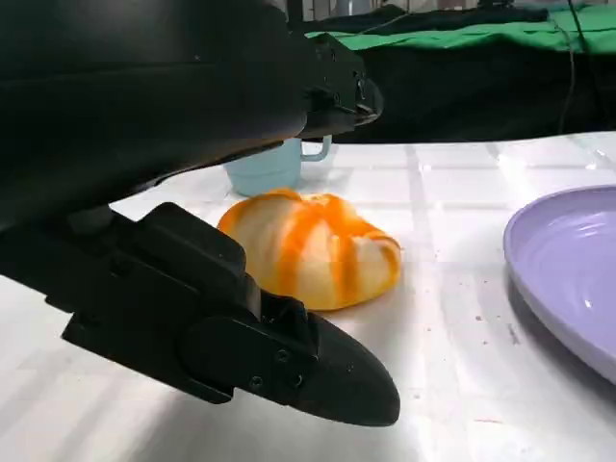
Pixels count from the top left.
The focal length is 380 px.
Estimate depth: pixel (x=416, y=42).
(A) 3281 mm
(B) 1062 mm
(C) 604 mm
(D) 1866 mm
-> (C) 604 mm
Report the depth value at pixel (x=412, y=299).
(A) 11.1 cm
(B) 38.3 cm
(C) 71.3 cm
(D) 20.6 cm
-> (D) 20.6 cm
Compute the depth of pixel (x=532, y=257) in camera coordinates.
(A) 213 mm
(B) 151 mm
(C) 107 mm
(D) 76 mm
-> (A) 213 mm
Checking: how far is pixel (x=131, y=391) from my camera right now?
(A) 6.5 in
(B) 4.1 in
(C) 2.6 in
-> (A) 6.5 in
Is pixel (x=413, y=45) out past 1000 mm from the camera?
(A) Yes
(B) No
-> (B) No
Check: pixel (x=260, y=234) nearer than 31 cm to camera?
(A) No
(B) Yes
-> (B) Yes
